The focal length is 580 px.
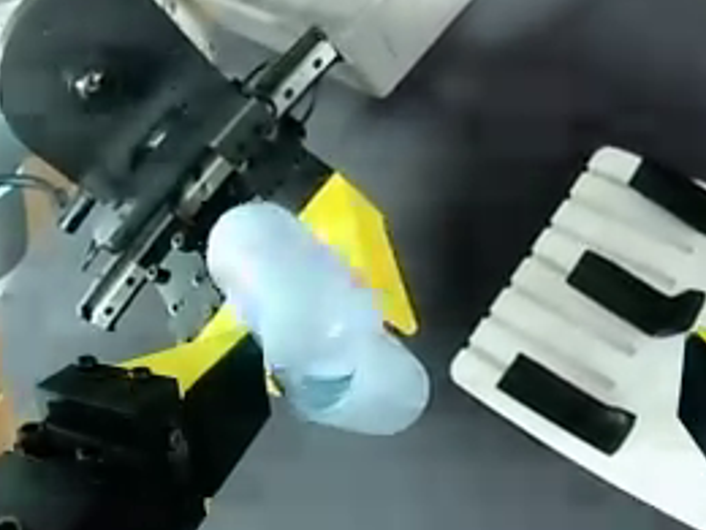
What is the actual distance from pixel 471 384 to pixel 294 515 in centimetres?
13.4

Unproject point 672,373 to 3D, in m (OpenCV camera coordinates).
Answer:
(0.144, 0.058, 0.238)

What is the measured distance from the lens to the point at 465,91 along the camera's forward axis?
0.386 m

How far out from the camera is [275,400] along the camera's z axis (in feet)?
1.175

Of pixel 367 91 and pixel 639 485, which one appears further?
pixel 367 91

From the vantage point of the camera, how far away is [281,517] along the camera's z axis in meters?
0.323

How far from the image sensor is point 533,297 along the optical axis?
0.291 m

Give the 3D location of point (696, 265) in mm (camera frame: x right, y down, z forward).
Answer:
(167, 6, 250)

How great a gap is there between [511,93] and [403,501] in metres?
0.267

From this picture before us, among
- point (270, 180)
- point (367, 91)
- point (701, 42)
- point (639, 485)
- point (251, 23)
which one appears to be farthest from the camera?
point (251, 23)

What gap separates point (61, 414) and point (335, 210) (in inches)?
3.85

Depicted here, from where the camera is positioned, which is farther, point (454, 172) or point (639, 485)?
point (454, 172)

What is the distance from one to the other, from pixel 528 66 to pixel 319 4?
0.266 metres

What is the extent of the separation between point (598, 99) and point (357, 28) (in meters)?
0.167

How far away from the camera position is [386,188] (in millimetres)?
385

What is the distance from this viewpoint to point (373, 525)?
11.54 inches

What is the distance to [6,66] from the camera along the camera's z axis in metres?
0.161

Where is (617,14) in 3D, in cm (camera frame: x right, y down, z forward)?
(18.3, -17.3, 34.5)

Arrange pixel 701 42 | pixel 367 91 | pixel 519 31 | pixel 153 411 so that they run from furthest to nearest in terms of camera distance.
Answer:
pixel 367 91 → pixel 519 31 → pixel 701 42 → pixel 153 411

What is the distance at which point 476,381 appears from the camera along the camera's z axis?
291mm

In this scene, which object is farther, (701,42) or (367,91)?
(367,91)

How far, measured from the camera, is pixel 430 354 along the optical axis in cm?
31.8

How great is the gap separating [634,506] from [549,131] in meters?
0.228
